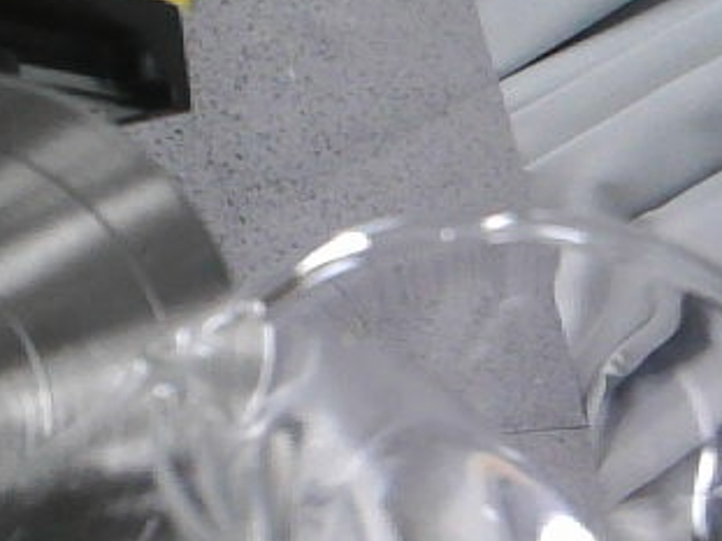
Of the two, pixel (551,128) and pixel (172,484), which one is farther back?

Pixel (551,128).

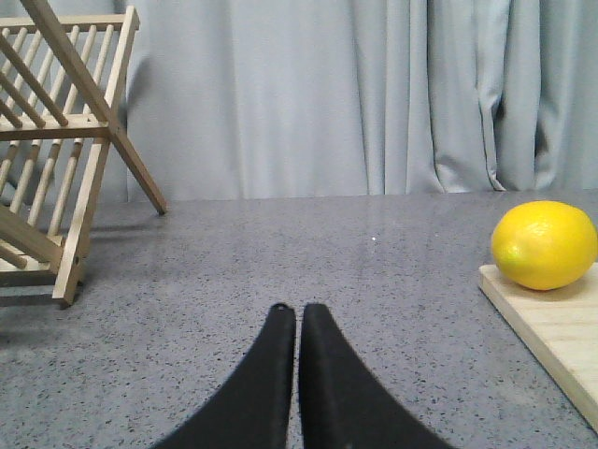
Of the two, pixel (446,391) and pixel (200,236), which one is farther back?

Pixel (200,236).

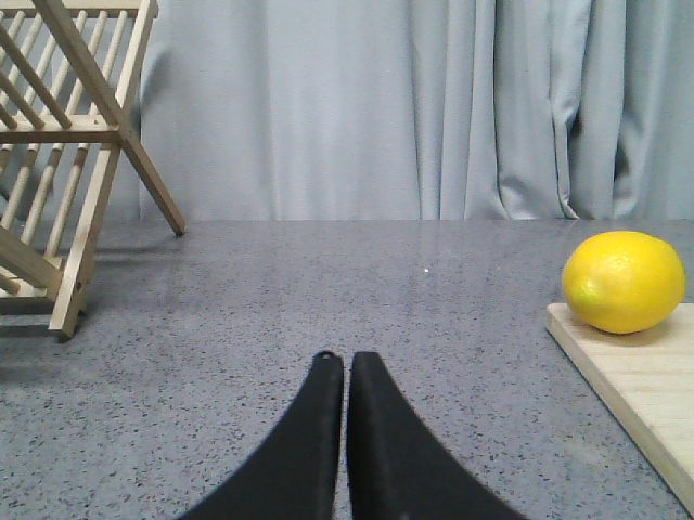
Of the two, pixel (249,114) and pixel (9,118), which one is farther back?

Pixel (249,114).

